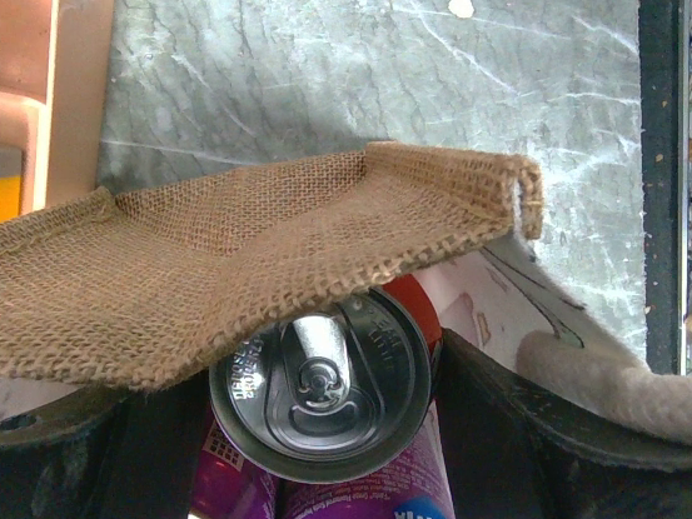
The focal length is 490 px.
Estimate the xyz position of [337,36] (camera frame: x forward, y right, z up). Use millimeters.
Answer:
(206, -4, 92)

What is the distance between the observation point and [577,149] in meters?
0.222

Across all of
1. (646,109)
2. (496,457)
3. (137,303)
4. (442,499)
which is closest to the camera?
(496,457)

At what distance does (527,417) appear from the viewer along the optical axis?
0.078 m

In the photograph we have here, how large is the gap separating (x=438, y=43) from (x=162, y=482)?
19.1 cm

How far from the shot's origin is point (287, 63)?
207mm

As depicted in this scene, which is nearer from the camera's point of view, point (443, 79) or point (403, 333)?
point (403, 333)

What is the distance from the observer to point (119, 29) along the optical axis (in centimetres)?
20.0

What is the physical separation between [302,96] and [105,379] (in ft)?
0.520

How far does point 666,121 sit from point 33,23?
0.284 metres

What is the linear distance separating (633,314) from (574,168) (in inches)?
3.17

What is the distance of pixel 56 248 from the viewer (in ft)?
0.486

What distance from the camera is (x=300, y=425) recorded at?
119 millimetres

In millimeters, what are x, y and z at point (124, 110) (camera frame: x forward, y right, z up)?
(208, -95, 64)

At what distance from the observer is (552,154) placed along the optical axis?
221mm

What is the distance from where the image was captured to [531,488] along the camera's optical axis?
69 millimetres

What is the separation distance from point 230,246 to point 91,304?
6.4 centimetres

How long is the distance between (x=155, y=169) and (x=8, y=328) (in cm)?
13.3

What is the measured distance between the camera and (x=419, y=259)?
2.92 inches

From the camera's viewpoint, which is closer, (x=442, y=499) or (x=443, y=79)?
(x=442, y=499)

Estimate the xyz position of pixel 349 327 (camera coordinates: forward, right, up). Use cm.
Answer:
(11.6, 0.1, -1.6)

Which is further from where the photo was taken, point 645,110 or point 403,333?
point 645,110

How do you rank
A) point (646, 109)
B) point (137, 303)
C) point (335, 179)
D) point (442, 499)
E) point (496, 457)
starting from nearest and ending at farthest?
point (496, 457), point (137, 303), point (442, 499), point (335, 179), point (646, 109)
